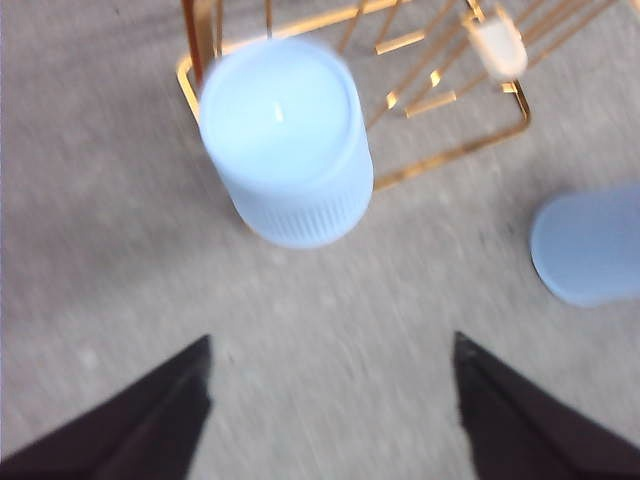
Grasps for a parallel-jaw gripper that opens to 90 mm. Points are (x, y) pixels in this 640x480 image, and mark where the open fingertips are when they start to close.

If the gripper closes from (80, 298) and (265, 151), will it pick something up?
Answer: No

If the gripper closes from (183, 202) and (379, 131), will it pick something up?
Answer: Yes

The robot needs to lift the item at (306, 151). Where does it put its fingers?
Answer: [[175, 119], [380, 190]]

